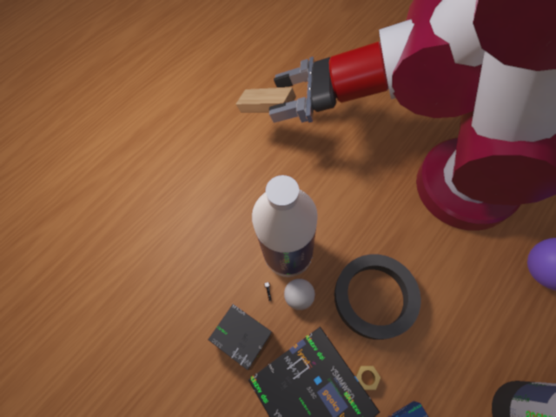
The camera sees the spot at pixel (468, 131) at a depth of 405 mm.
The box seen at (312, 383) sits 256 mm from the camera.
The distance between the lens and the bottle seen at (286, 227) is 344 mm.
